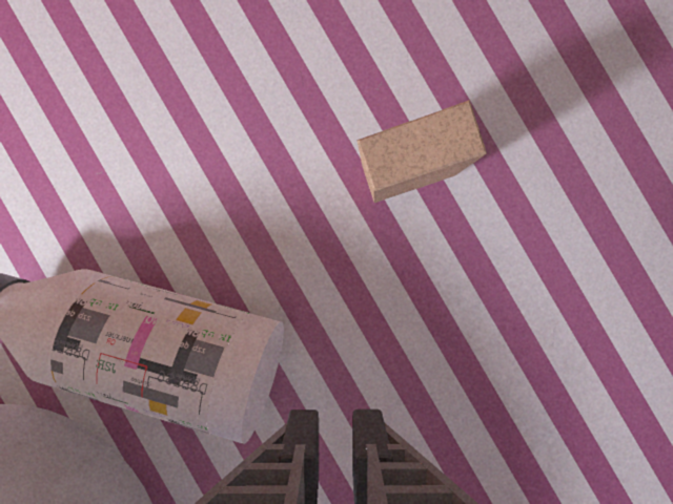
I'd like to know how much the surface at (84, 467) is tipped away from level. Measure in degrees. 74 deg.
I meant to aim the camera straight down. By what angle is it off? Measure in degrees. 6 deg.
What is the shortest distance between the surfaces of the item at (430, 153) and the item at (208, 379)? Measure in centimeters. 7.1 centimeters.
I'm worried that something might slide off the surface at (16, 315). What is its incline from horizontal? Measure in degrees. 32 deg.
